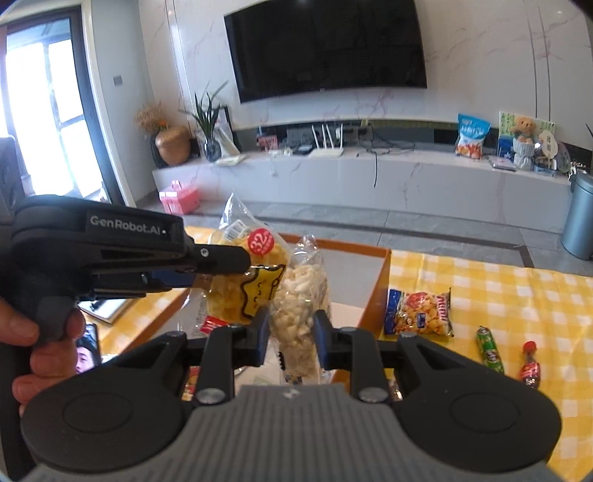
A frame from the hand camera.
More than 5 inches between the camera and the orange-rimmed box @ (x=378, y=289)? yep
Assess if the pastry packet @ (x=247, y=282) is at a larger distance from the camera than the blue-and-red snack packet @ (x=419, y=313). nope
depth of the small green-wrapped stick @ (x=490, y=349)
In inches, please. 10 inches
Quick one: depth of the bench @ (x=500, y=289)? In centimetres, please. 36 centimetres
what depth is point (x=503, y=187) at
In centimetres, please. 107 centimetres
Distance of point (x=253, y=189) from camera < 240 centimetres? yep
